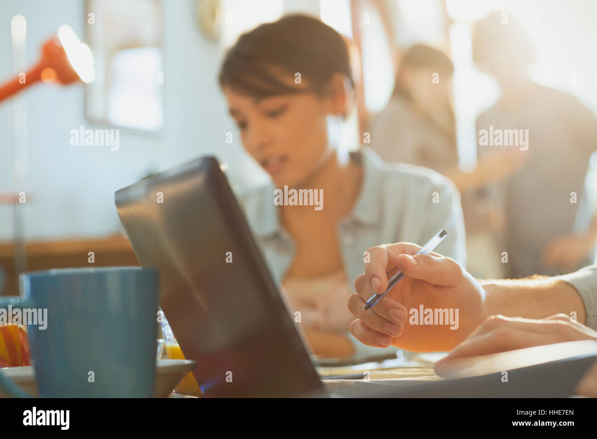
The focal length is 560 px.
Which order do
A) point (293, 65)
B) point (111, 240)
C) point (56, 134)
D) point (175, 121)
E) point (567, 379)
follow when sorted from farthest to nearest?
1. point (175, 121)
2. point (56, 134)
3. point (111, 240)
4. point (293, 65)
5. point (567, 379)

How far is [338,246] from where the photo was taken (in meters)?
1.44

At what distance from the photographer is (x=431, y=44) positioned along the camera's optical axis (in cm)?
368

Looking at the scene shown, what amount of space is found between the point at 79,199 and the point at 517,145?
1.94m

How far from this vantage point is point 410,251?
563 mm

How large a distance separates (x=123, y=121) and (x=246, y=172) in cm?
111

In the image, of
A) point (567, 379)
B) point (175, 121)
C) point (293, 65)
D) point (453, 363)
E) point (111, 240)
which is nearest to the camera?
point (567, 379)

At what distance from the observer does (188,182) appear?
366mm

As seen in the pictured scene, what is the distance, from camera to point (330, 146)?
4.82 ft

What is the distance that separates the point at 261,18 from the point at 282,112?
2337 millimetres

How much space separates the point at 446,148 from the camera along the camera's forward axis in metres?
3.35

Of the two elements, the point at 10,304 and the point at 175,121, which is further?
the point at 175,121

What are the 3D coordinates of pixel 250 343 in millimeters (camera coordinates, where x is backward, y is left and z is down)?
(-363, 31, 81)

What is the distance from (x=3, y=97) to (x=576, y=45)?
9.03ft

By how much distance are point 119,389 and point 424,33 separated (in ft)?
12.9

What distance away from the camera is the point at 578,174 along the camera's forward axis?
2184mm

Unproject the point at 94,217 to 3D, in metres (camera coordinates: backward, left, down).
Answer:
(-2.24, 0.82, -0.01)

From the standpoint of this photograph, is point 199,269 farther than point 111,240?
No

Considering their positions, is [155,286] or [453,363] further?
[453,363]

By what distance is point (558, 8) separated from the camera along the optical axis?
2803 millimetres

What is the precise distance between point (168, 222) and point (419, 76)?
8.57 ft

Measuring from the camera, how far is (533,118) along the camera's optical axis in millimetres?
2332

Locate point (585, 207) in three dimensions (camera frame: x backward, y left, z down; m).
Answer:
(-2.36, -1.21, -0.05)
